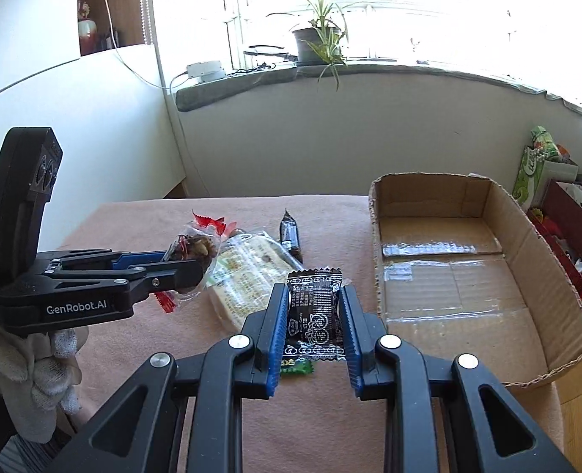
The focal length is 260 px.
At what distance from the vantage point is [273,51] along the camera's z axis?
0.99 m

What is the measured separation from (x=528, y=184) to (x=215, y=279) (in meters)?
0.88

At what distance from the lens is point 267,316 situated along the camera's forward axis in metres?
0.10

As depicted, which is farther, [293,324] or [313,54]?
[313,54]

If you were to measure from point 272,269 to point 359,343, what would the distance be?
0.16m

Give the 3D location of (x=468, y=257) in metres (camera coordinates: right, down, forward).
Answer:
(0.198, 0.025, 0.242)

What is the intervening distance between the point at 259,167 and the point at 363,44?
94.0cm

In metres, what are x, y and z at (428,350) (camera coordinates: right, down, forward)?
(0.109, 0.094, 0.175)

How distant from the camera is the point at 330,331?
0.11 meters

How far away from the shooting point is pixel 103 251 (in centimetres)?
17.0

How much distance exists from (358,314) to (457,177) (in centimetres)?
27.6

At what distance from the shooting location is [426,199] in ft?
0.99

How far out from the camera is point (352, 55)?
110.4cm

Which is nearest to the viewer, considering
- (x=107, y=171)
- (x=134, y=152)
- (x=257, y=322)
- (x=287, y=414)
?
(x=257, y=322)

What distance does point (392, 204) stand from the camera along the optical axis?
0.32 m

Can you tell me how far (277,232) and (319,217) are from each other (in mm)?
61

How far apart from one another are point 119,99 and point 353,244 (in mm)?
712

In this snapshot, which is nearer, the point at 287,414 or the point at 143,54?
the point at 287,414

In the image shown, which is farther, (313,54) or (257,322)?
(313,54)

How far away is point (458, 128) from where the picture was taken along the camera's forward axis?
58.4 centimetres

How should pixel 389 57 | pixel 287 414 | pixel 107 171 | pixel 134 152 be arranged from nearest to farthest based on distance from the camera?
pixel 287 414, pixel 107 171, pixel 134 152, pixel 389 57

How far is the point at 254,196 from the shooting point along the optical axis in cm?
87.0

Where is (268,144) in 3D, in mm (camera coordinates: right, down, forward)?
(-70, -276, 747)
